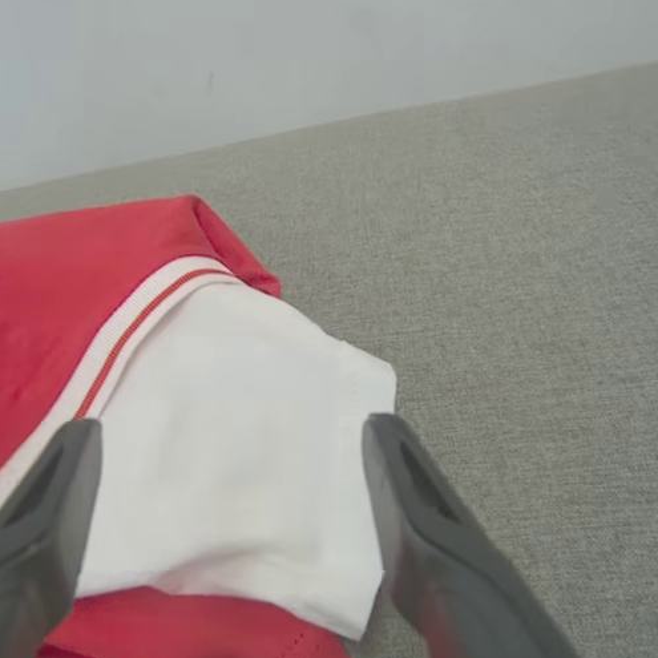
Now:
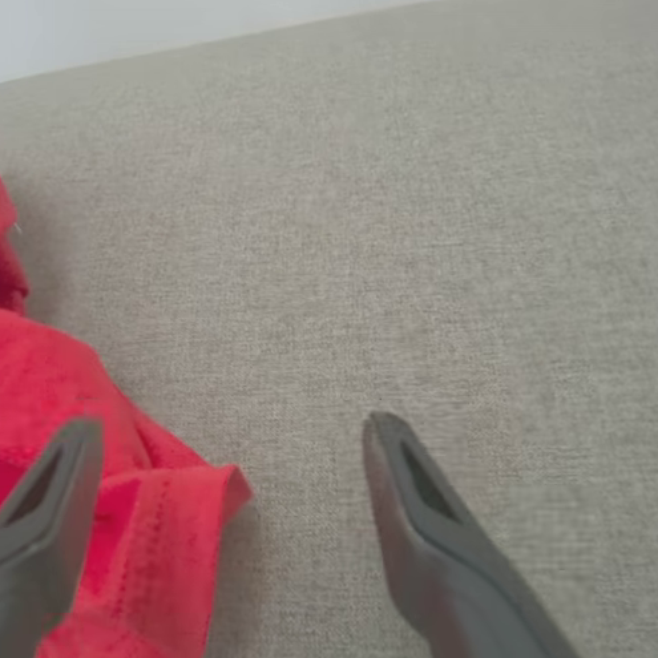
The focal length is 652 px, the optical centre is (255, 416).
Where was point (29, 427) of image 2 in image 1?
hidden
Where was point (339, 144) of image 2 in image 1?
[314, 244]
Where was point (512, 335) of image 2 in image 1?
[469, 411]
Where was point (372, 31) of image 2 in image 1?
[343, 140]
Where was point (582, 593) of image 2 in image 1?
hidden
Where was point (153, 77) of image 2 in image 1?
[148, 186]
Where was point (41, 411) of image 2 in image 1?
hidden
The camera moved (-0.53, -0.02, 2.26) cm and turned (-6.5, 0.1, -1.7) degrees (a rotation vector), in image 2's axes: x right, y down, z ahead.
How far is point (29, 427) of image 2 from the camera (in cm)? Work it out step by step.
Same point in image 1: hidden, so can't triangulate
Depth ≈ 17.4 cm
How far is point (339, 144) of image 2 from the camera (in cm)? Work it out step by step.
Same point in image 1: (314, 244)
Lens distortion: small
With the camera's turn undone = (314, 244) rotated by (6.5, -0.1, 1.7) degrees = (321, 164)
Disparity in y = 164 − 144 = 20 px
Pixels from centre = 164 − 416 = -252 px
Depth = (focal length × move down − pixels from centre × move ahead) ÷ disparity = (652 × (-0.02) − (-252) × 2.26) ÷ 20 = (-13.04 − (-569.52)) ÷ 20 = 556.48 ÷ 20 = 27.8 cm
